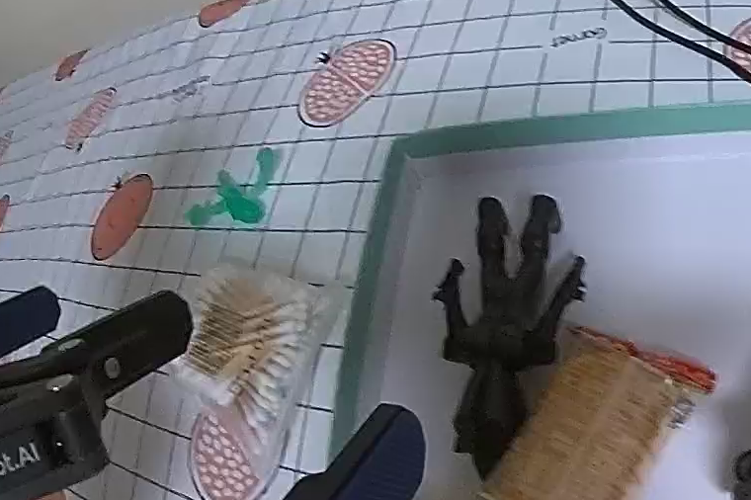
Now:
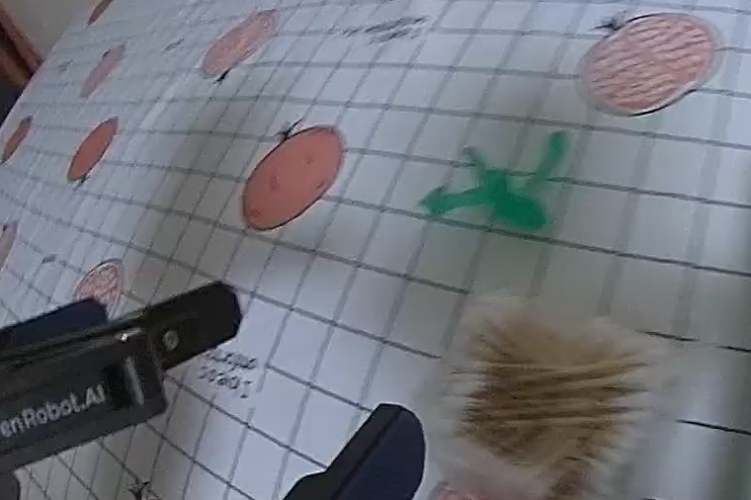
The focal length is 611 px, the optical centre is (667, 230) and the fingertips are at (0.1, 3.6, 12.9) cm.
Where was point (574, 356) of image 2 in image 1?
[253, 302]
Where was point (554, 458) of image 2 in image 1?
[236, 373]
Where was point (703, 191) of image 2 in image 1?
[364, 174]
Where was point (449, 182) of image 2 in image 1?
[210, 199]
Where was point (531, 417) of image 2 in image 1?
[226, 348]
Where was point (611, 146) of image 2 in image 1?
[310, 152]
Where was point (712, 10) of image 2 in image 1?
[400, 29]
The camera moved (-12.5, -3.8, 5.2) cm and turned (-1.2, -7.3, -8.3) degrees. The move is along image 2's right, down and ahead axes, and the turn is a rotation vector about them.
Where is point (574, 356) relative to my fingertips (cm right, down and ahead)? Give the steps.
Same point in image 1: (253, 302)
Lens distortion: too large to triangulate
Depth by eye ≈ 19.5 cm
Right of the camera = (x − centre x) × depth ÷ focal length = (574 − 667) × 19.5 ÷ 611 = -3.0 cm
Down from the camera = (y − centre y) × depth ÷ focal length = (356 − 230) × 19.5 ÷ 611 = 4.0 cm
From the fingertips = (right, down, depth) − fingertips = (-3.0, 4.0, 19.5) − (0.1, 3.6, 12.9) = (-3.1, 0.4, 6.6) cm
Between the fingers? no
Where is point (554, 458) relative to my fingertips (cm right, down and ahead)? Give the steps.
Same point in image 1: (236, 373)
Lens distortion: too large to triangulate
Depth by eye ≈ 18.1 cm
Right of the camera ≈ -3.6 cm
Down from the camera ≈ 7.2 cm
From the fingertips = (right, down, depth) − fingertips = (-3.6, 7.2, 18.1) − (0.1, 3.6, 12.9) = (-3.7, 3.6, 5.2) cm
Between the fingers? no
